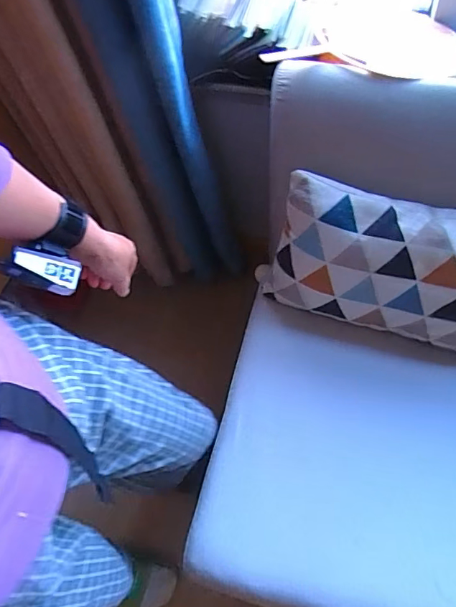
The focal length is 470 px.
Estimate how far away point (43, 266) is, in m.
0.450
